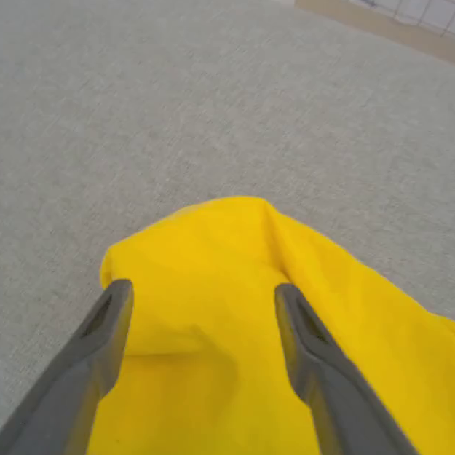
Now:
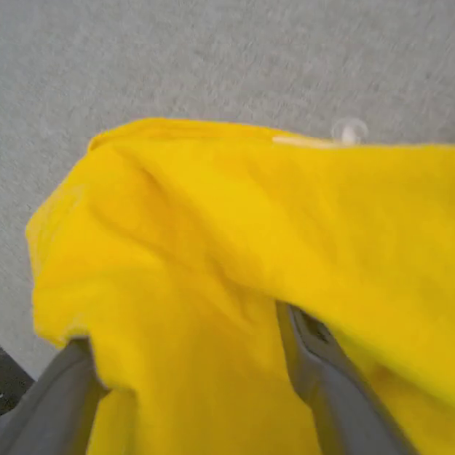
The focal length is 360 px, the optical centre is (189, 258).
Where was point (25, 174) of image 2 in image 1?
out of view
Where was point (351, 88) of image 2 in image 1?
hidden
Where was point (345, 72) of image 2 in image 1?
hidden
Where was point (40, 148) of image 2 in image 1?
out of view
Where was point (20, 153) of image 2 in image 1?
out of view
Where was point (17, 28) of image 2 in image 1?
out of view
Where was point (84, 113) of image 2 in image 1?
out of view
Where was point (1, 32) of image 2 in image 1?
out of view
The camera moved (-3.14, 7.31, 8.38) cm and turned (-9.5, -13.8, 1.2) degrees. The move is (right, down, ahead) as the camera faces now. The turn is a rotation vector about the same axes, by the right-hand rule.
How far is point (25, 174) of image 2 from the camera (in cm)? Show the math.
Same point in image 1: out of view, so can't triangulate
Depth by eye ≈ 18.2 cm
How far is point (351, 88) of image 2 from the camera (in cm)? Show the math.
Same point in image 1: hidden, so can't triangulate
Depth by eye ≈ 13.0 cm
